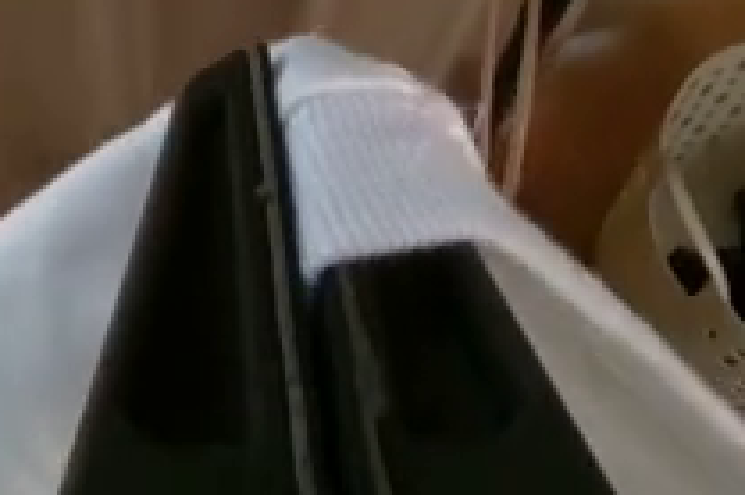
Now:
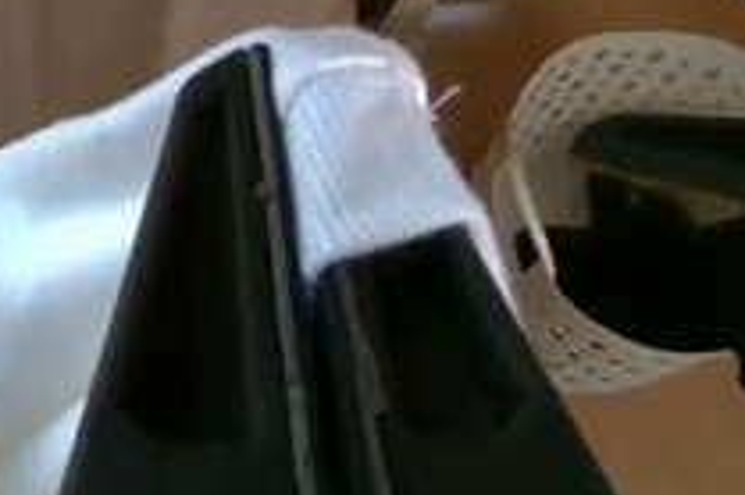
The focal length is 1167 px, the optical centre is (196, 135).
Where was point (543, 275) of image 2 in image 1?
[716, 297]
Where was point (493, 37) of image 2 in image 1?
[625, 56]
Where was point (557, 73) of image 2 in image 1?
[700, 86]
